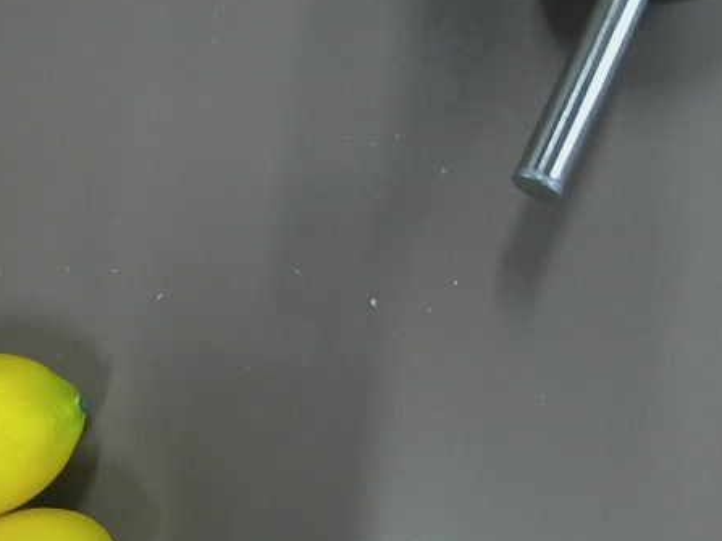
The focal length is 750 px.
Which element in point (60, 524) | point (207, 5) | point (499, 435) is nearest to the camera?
point (60, 524)

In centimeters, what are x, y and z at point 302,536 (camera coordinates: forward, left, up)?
(33.0, 2.6, -11.8)

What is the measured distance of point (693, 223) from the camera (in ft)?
1.061

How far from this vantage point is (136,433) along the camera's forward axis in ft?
1.112

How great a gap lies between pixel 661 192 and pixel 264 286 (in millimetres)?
179

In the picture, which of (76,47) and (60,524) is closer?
(60,524)

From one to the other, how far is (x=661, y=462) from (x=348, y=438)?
0.135 m

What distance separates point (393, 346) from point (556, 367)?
0.234ft

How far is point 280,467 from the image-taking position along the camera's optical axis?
333mm

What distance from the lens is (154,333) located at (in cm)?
34.1

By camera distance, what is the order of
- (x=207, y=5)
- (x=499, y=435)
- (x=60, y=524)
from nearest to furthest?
(x=60, y=524)
(x=499, y=435)
(x=207, y=5)

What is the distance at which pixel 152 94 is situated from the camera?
34.7cm

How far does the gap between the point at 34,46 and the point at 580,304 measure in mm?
279

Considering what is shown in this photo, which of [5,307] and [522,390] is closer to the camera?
[522,390]

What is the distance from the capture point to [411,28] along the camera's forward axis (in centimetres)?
33.8

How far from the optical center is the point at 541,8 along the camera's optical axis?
0.334m

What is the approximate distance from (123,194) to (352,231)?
0.108 m

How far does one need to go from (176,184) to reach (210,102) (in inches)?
1.62

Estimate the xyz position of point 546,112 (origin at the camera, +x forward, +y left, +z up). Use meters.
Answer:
(0.282, -0.070, 0.060)

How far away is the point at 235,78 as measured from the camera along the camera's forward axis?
1.128 ft

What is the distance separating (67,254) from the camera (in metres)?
0.346

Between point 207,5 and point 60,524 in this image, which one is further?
point 207,5

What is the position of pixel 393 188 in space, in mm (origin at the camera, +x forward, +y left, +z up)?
(335, -14, 37)
